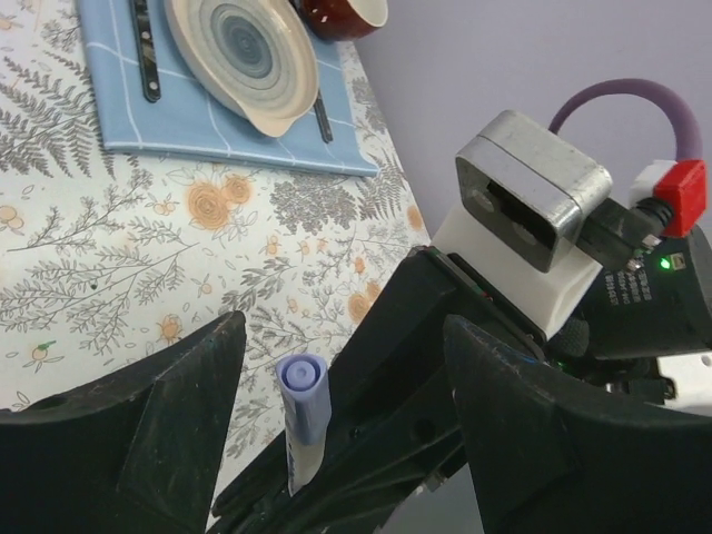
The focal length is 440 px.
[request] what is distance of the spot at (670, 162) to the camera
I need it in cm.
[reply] 13.2 cm
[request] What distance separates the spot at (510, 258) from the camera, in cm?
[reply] 16.2 cm
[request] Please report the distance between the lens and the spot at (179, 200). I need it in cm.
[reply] 37.8 cm
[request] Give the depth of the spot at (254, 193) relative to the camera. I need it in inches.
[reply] 17.5 in
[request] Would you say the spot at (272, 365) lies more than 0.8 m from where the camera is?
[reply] no
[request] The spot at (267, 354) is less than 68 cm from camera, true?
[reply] yes
